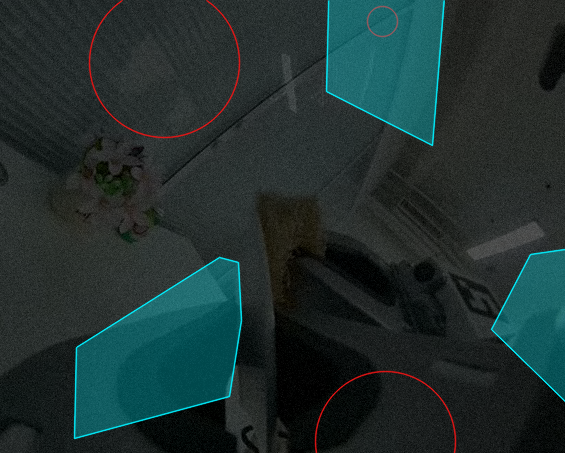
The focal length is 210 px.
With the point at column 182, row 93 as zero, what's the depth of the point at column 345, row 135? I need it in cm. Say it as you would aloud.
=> Eighty-two centimetres.
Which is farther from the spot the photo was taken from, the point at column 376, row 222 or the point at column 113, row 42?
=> The point at column 376, row 222.
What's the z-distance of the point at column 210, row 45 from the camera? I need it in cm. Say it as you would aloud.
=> Thirty-five centimetres.
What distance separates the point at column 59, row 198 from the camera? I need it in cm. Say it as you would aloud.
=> Twenty-three centimetres.
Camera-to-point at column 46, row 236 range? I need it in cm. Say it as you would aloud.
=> Nineteen centimetres.
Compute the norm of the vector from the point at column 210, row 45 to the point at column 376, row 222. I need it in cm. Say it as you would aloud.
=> Three hundred ninety-eight centimetres.
